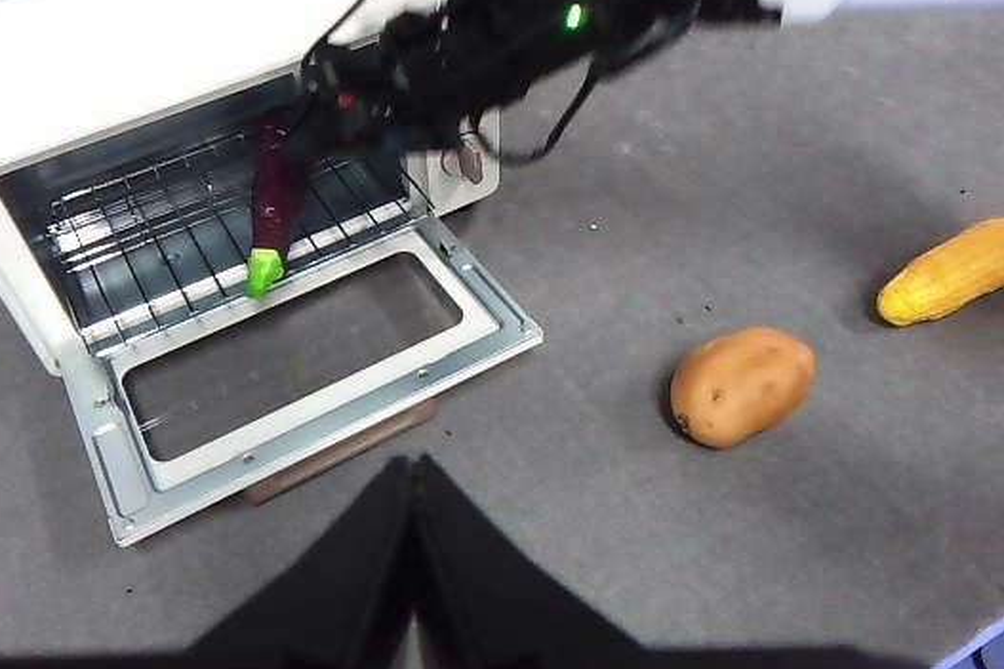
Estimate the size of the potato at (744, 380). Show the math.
Actual size ≈ 9.1 cm
Endpoints: (674, 416), (809, 349)
Apparent size = √((809 - 674)² + (416 - 349)²) = 151 px
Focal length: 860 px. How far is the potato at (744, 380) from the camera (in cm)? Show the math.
Depth = focal length × actual size / apparent size = 860 × 9.1 / 151 = 51.8 cm
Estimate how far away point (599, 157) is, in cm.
74.7
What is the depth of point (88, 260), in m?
0.645
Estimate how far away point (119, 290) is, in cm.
62.2
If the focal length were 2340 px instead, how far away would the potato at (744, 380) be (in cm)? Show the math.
Depth = focal length × actual size / apparent size = 2340 × 9.1 / 151 = 141.0 cm
